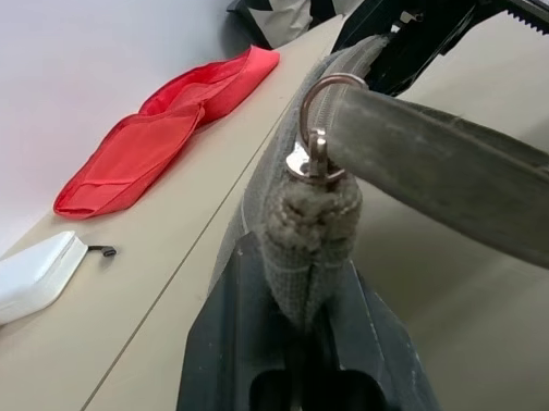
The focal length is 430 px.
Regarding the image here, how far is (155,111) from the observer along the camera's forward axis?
26.44 inches

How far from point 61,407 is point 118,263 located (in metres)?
0.145

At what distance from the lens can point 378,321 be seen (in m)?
0.063

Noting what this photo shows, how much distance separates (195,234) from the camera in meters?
0.342

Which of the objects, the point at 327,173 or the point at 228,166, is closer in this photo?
the point at 327,173

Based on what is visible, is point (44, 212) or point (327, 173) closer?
point (327, 173)

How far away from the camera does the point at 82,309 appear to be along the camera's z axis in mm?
336

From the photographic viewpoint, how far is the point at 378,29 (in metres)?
0.178

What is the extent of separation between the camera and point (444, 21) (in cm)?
16.8

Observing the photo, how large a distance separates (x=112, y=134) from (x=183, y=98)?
12.5 cm

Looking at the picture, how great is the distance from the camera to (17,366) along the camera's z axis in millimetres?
312

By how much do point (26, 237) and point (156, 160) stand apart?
0.806 feet

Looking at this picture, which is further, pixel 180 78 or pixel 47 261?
pixel 180 78

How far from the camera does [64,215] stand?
56.2 centimetres

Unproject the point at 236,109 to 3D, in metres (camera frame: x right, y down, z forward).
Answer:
(-0.050, -0.126, 0.566)

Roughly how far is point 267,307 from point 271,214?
14 millimetres

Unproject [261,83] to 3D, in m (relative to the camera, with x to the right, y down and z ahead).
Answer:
(-0.019, -0.170, 0.599)

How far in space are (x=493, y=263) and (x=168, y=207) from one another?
12.24 inches

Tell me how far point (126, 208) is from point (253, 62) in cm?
26.5

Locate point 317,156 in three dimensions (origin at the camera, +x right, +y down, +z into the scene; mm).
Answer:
(6, -7, 63)

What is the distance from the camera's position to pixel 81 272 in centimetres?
39.9

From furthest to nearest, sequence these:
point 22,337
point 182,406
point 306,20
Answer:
1. point 306,20
2. point 22,337
3. point 182,406

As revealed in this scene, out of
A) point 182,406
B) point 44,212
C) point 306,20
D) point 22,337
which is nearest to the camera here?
point 182,406
